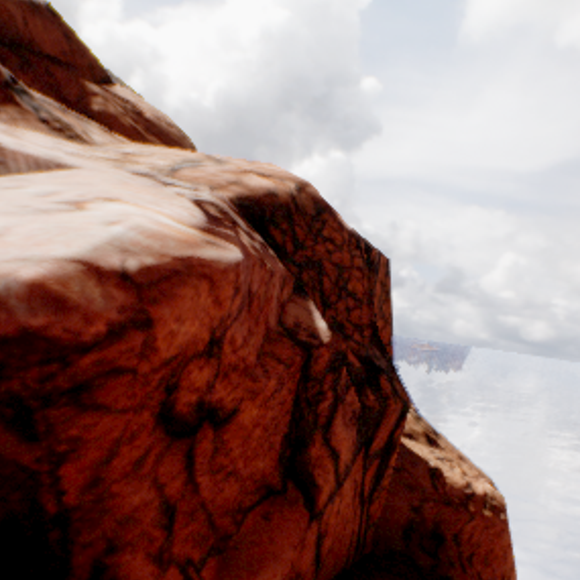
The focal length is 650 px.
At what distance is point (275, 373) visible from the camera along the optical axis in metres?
9.59

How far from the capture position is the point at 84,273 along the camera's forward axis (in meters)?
6.53

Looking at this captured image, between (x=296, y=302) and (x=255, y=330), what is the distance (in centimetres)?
262

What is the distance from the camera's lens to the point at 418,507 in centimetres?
1778

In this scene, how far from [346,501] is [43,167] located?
305 inches

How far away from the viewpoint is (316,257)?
13411 mm

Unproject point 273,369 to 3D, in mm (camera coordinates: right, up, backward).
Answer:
(-247, -1229, -9674)

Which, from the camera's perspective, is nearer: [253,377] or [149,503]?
[149,503]

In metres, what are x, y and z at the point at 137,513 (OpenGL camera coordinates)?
(-1.82, -2.68, -7.46)

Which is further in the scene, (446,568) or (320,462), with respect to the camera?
(446,568)

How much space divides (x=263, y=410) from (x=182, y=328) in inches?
109

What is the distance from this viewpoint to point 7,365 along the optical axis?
5.89 metres

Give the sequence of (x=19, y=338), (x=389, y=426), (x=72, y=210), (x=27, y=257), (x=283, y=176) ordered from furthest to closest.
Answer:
(x=283, y=176), (x=389, y=426), (x=72, y=210), (x=27, y=257), (x=19, y=338)

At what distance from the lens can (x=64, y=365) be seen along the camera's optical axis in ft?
20.0

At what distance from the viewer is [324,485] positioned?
34.3ft

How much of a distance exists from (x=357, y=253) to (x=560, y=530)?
6575 centimetres

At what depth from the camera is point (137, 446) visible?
281 inches

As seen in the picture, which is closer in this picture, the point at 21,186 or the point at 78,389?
the point at 78,389

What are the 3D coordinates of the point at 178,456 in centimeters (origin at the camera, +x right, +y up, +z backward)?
(-141, -211, -794)

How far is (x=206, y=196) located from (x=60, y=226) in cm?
462

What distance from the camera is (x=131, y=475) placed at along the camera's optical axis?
23.8ft

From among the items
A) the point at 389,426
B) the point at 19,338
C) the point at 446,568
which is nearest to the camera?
the point at 19,338

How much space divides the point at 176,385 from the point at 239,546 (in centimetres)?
301
